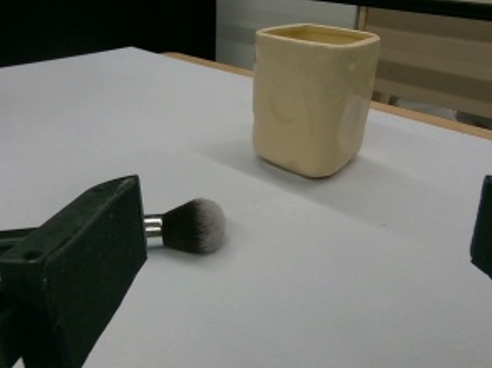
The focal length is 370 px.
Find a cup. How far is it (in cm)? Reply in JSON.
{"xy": [317, 59], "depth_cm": 25.2}
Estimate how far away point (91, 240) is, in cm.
6.7
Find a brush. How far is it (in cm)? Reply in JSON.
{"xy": [188, 228], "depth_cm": 21.4}
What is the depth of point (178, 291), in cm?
19.5
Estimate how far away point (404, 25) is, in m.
1.388
